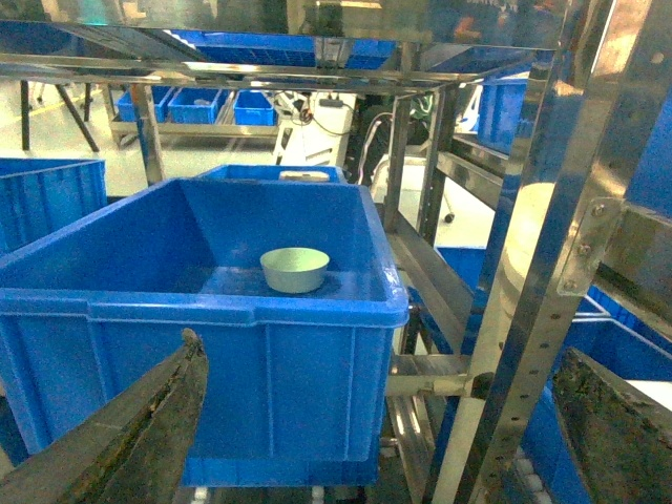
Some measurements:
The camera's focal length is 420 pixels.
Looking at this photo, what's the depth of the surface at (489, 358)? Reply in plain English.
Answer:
Along the camera's viewing axis, the surface at (489, 358) is 52.6 cm out.
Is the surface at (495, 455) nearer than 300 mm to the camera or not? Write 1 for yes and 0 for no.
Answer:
0
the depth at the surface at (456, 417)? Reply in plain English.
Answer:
The surface at (456, 417) has a depth from the camera of 58.4 cm.
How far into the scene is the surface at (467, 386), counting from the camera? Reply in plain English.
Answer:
The surface at (467, 386) appears at a camera distance of 54.6 cm.
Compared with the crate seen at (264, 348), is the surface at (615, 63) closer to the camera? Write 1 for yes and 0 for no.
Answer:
0
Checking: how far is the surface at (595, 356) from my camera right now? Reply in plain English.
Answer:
From where the picture was taken, the surface at (595, 356) is about 104.3 cm away.
